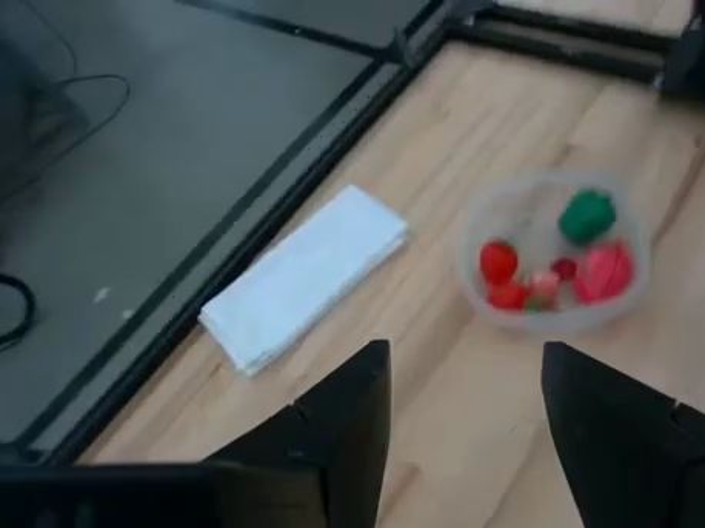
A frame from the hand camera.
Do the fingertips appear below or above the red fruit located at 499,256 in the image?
The fingertips appear below the red fruit located at 499,256 in the image.
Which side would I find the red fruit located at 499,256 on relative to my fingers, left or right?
Going by the photo, right.
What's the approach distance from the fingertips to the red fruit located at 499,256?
About 14.3 inches, forward only.
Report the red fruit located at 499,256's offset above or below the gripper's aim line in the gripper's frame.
Shift 3.4 inches down.
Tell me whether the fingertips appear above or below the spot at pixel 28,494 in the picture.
In the picture, the fingertips are above the spot at pixel 28,494.
